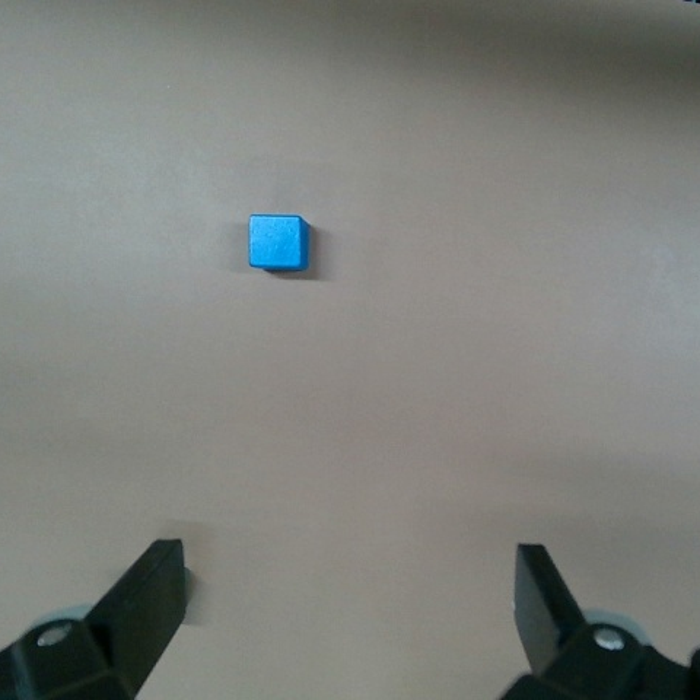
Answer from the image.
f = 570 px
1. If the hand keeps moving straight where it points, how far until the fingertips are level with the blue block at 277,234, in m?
0.388 meters
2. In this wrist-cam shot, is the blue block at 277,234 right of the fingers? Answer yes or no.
no
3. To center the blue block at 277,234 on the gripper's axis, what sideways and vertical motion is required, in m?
0.094 meters left / 0.128 meters up
